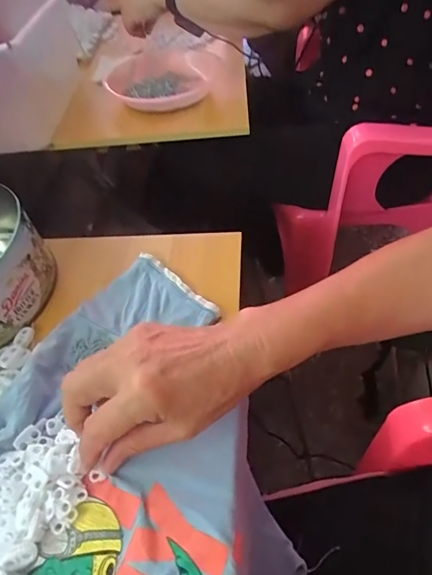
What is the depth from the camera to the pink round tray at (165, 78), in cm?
70.7
